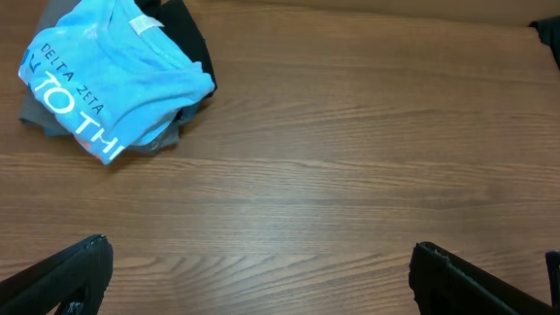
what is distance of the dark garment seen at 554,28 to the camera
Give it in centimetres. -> 79.9
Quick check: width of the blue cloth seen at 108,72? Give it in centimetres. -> 22.6
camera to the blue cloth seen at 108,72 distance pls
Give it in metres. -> 0.442
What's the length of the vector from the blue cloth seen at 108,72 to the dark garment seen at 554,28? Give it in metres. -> 1.045
